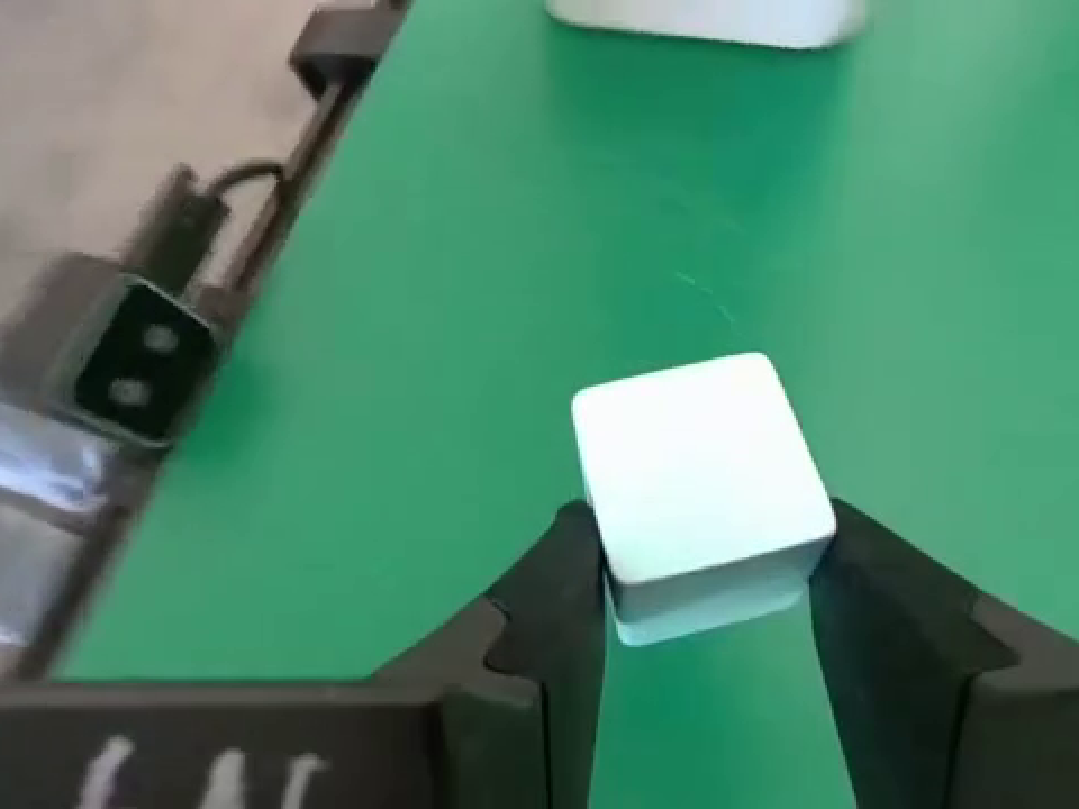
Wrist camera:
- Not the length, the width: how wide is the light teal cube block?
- The light teal cube block: about 2.9 cm.
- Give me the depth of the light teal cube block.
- 9.4 cm from the camera.
